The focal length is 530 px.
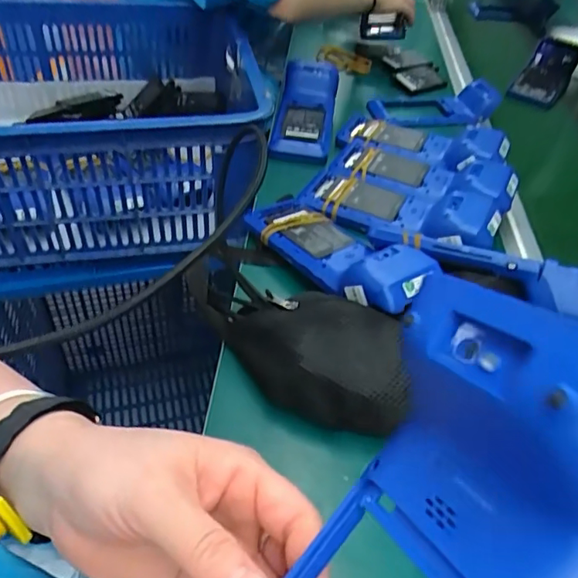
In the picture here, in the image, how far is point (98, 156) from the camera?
556 mm

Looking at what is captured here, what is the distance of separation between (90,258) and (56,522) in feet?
1.54

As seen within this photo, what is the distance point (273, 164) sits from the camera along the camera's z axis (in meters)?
0.70

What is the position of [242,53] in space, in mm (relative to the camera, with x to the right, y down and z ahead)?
(-61, -308, 698)

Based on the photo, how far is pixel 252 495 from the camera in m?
0.21

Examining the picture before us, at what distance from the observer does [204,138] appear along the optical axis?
0.56m

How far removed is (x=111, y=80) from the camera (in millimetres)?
829

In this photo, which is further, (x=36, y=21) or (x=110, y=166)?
(x=36, y=21)

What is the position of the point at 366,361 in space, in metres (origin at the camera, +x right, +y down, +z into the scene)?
(0.060, 0.056, 0.410)

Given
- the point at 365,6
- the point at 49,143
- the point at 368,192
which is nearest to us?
the point at 49,143

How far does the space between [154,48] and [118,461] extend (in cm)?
76.7

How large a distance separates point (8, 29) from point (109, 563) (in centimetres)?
79.2

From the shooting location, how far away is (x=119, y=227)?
2.084 feet

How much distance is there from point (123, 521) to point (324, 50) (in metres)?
0.97

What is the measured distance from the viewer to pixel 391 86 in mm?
909

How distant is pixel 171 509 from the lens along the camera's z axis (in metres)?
0.20

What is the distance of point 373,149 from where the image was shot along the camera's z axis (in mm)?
715

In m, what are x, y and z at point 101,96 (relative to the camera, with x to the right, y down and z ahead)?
(-0.292, -0.301, 0.832)

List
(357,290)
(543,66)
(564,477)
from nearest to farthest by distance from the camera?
(564,477)
(357,290)
(543,66)

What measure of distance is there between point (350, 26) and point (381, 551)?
965 millimetres

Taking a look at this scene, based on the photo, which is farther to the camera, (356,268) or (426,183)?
(426,183)
